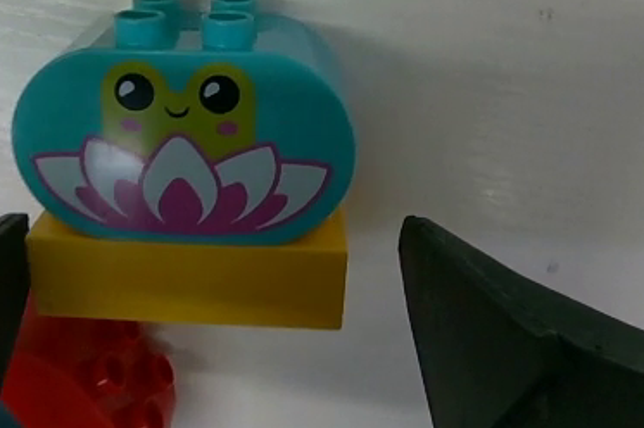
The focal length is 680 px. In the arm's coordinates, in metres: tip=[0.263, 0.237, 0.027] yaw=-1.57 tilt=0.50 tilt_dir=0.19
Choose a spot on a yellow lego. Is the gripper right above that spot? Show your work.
Yellow lego: at (287, 285)
Spot straight below the gripper: (212, 233)
Error right in the image ≈ 0.017 m
Error up in the image ≈ 0.000 m
Image right, in the arm's axes = (cos(yaw), sin(yaw)) = (cos(-1.57), sin(-1.57)) = (0.001, -1.000)
Image up, in the arm's axes = (-sin(yaw), cos(yaw)) = (1.000, 0.001)
Move = error right × image right + error up × image up = 0.017 × (0.001, -1.000) + 0.000 × (1.000, 0.001) = (0.000, -0.017) m
New position = tip + move = (0.263, 0.237) + (0.000, -0.017) = (0.263, 0.220) m
Distance to move = √(0.000² + (-0.017)²) = 0.017 m
Lined up (within 0.02 m)? 0.017 < 0.02, so yes
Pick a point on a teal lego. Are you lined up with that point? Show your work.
Teal lego: at (183, 125)
Spot straight below the gripper: (212, 233)
Error right in the image ≈ -0.002 m
Error up in the image ≈ 0.033 m
Image right, in the arm's axes = (cos(yaw), sin(yaw)) = (cos(-1.57), sin(-1.57)) = (0.001, -1.000)
Image up, in the arm's axes = (-sin(yaw), cos(yaw)) = (1.000, 0.001)
Move = error right × image right + error up × image up = -0.002 × (0.001, -1.000) + 0.033 × (1.000, 0.001) = (0.033, 0.002) m
New position = tip + move = (0.263, 0.237) + (0.033, 0.002) = (0.296, 0.239) m
Distance to move = √(0.033² + 0.002²) = 0.033 m
Lined up (within 0.02 m)? 0.033 ≥ 0.02, so no
